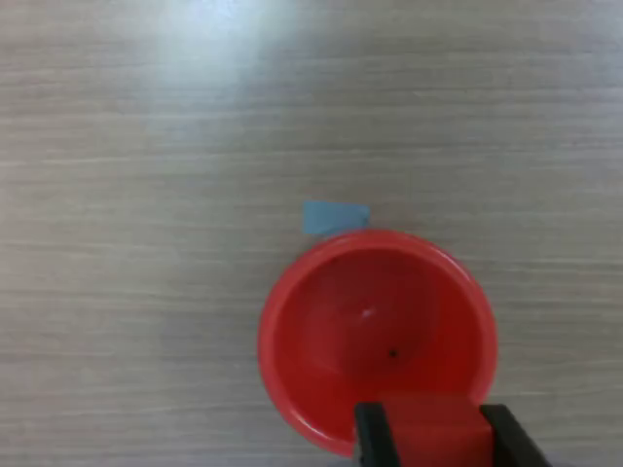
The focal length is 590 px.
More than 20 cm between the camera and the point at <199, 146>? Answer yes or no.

Yes.

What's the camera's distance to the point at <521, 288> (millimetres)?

309 mm.

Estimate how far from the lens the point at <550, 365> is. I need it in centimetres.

32 cm.

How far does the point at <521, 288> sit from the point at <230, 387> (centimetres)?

16 cm.

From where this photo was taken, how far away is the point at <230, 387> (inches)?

13 in.

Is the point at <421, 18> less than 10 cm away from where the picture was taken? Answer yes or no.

No.

